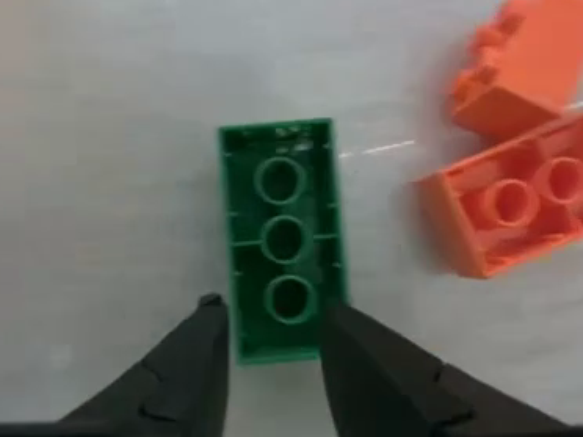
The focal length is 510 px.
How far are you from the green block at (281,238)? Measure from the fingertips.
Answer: 25 millimeters from the fingertips.
